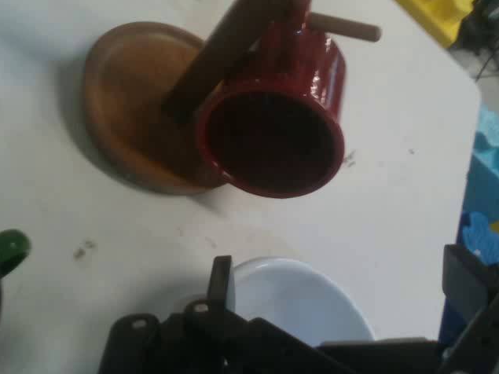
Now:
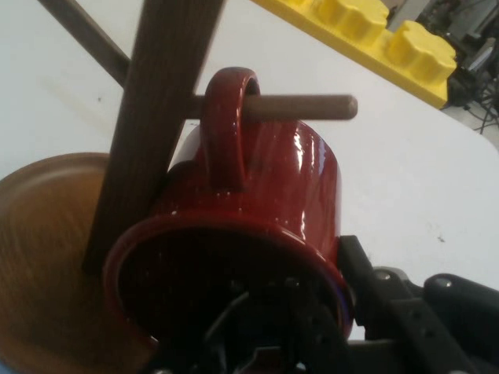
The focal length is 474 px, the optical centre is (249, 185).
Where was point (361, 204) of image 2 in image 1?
[357, 111]
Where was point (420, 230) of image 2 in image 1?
[396, 140]
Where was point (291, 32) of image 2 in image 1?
out of view
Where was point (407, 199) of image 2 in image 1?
[394, 115]
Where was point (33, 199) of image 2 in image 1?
[132, 48]
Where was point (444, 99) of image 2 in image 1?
[452, 39]
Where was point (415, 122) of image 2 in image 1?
[419, 55]
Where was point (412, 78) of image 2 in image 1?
[430, 13]
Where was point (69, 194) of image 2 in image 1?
[155, 51]
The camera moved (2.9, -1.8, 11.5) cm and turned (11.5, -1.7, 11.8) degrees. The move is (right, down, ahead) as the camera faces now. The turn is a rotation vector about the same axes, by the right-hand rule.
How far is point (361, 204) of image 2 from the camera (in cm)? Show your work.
Match in image 1: (357, 111)
Lens distortion: small
Without the rotation = (357, 111) rotated by (-11.5, 1.7, -11.8) degrees = (362, 184)
Shift in y = 184 - 204 = -20 px
Pixels from centre = 184 - 185 = -1 px
Depth = (focal length · move down - pixels from centre · move ahead) / shift = (474 · (-1.8) - (-1) · 11.5) / (-20) = (-853.2 - (-11.5)) / (-20) = -841.7 / (-20) = 42.1 cm
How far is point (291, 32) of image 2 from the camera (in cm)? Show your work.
Match in image 1: out of view, so can't triangulate
Estimated depth ≈ 57.0 cm
